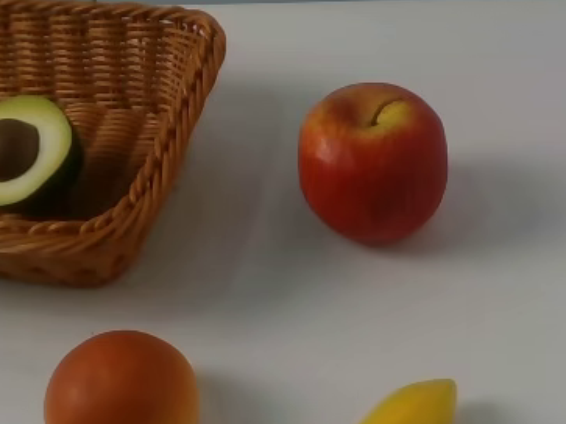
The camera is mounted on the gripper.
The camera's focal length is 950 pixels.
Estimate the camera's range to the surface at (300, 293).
49.7cm
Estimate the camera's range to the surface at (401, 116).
48.3cm
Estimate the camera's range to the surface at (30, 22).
59.7cm
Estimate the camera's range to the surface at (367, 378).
45.5cm
